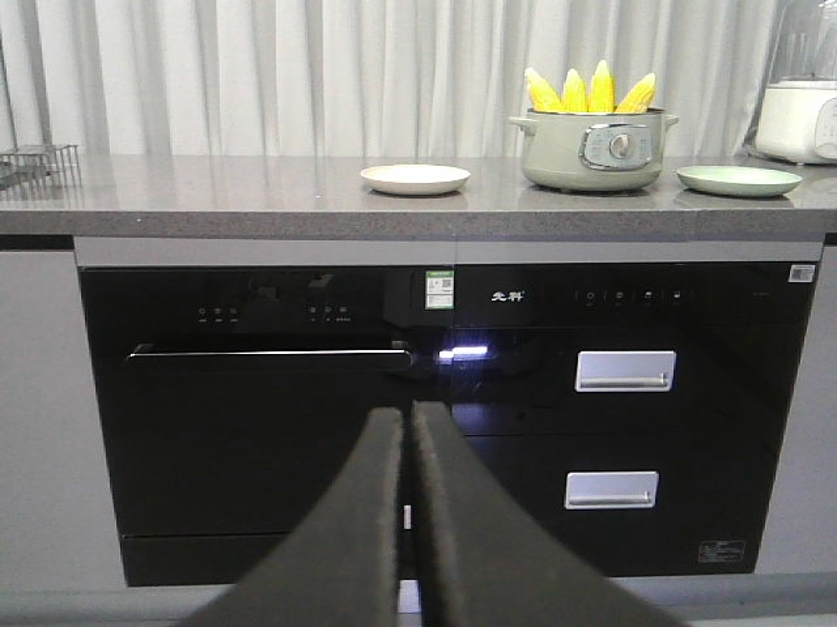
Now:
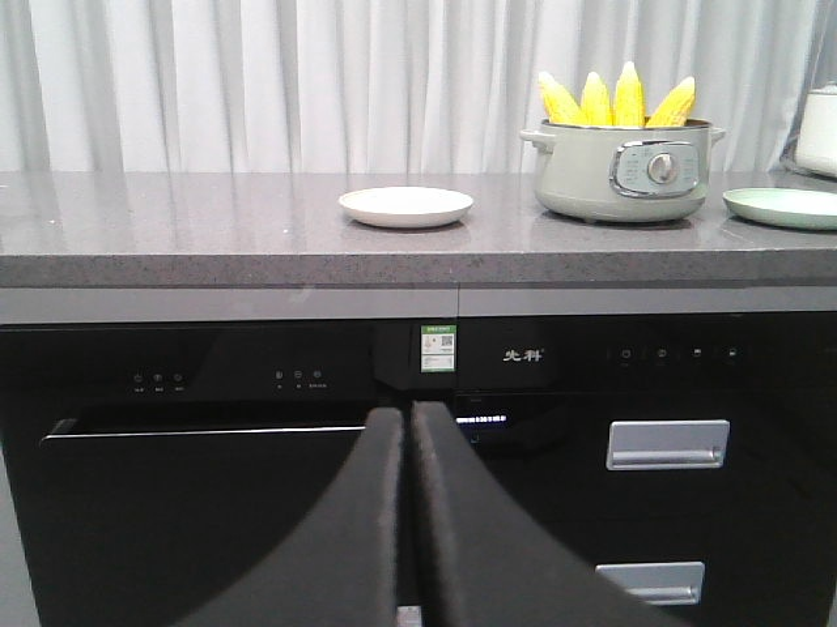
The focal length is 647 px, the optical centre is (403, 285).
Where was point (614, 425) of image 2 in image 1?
[581, 354]
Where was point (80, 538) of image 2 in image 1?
[152, 442]
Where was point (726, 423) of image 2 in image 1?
[673, 354]
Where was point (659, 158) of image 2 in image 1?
[619, 138]
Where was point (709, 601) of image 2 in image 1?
[662, 506]
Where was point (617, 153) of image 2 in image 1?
[585, 134]
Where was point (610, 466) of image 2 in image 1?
[578, 389]
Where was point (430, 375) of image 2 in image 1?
[433, 312]
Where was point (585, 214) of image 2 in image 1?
[562, 185]
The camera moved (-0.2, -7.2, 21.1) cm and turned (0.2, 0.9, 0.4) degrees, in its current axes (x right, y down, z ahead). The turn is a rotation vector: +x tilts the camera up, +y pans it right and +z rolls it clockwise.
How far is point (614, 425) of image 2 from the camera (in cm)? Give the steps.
Match in image 1: (581, 354)
Lens distortion: small
Corrected for the turn = (581, 354) rotated by (-0.2, -0.9, -0.4) degrees = (571, 355)
Disparity in y = 355 − 425 = -70 px
Pixels from centre = 355 − 285 = 70 px
Depth = (focal length × move down − pixels from centre × move ahead) / disparity = (647 × (-7.2) − 70 × 21.1) / (-70) = (-4658.4 − 1477) / (-70) = -6135.4 / (-70) = 87.6 cm
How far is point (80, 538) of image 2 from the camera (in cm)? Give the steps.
Match in image 1: (152, 442)
Lens distortion: small
Corrected for the turn = (152, 442) rotated by (-0.2, -0.9, -0.4) degrees = (141, 447)
Disparity in y = 447 − 538 = -91 px
Pixels from centre = 447 − 285 = 162 px
Depth = (focal length × move down − pixels from centre × move ahead) / disparity = (647 × (-7.2) − 162 × 21.1) / (-91) = (-4658.4 − 3418.2) / (-91) = -8076.6 / (-91) = 88.8 cm
